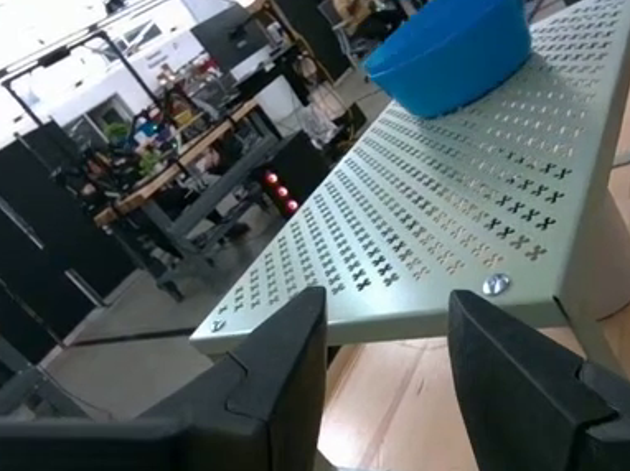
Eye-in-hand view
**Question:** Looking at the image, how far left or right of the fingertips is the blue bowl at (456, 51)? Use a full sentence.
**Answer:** Laterally, the blue bowl at (456, 51) lies away from the gripper tips by 6 cm to the right.

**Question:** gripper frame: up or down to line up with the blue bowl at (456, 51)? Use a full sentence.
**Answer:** For pointing at the blue bowl at (456, 51), the required vertical shift in the gripper frame is up.

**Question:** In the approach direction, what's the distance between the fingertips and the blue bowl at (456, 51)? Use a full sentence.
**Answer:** Counting only the direction the gripper points, the blue bowl at (456, 51) is ahead of the jaw tips by 25 cm.

